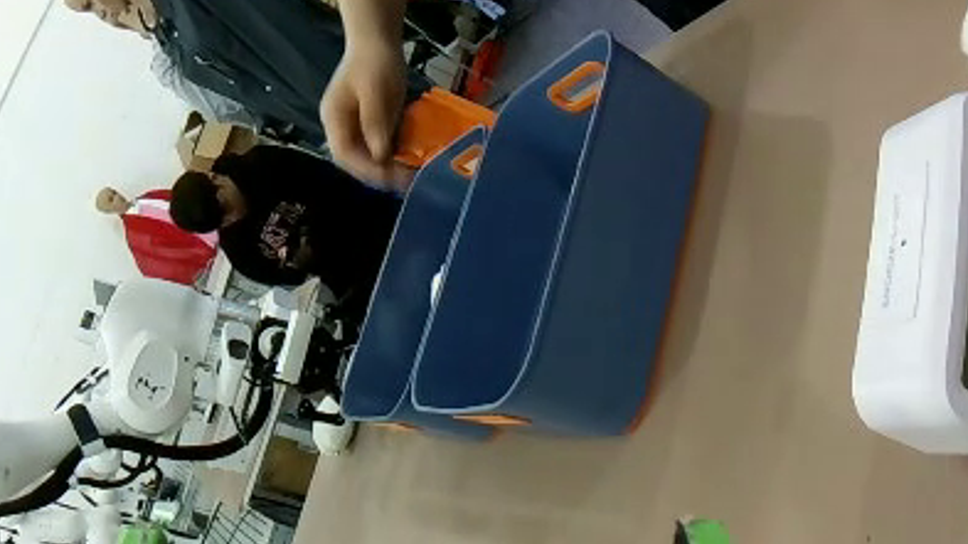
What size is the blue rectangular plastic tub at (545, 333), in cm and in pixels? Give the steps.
Actual span ≈ 25.7 cm
Edges: (518, 422), (630, 52)
Span in pixels = √((630 − 518)² + (422 − 52)²) = 387 px
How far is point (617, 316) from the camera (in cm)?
55.0
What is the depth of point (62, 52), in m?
4.623
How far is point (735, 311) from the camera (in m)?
0.507
